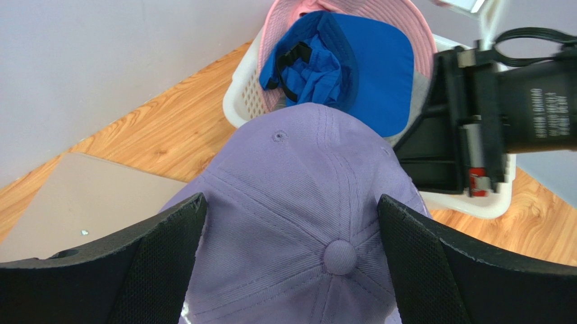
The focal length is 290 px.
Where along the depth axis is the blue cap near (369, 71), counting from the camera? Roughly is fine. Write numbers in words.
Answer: Four hundred twenty-three millimetres.
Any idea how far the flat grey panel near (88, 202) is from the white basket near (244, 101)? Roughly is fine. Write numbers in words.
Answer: Two hundred thirty-nine millimetres.
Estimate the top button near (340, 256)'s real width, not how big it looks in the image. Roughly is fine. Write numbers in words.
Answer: Fifteen millimetres.
